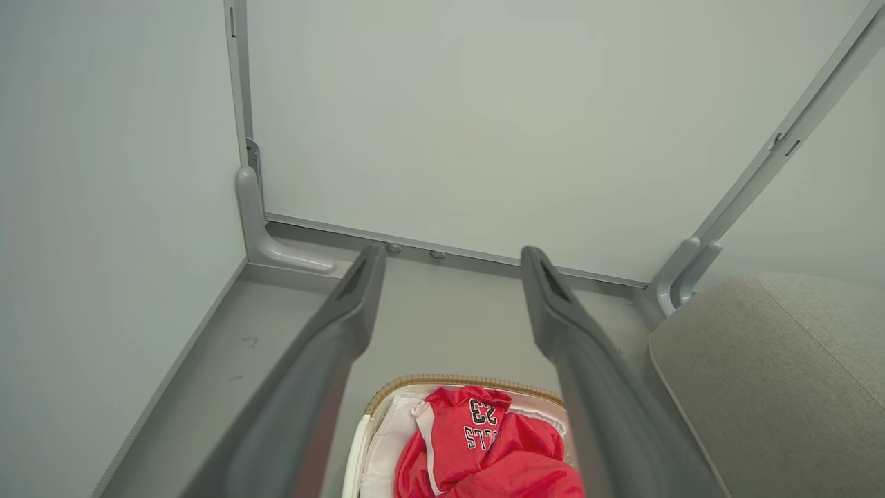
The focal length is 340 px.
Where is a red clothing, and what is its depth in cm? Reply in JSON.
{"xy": [484, 452], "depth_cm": 37.2}
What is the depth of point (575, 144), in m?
0.630
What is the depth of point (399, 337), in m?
0.644
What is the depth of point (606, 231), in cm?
75.6
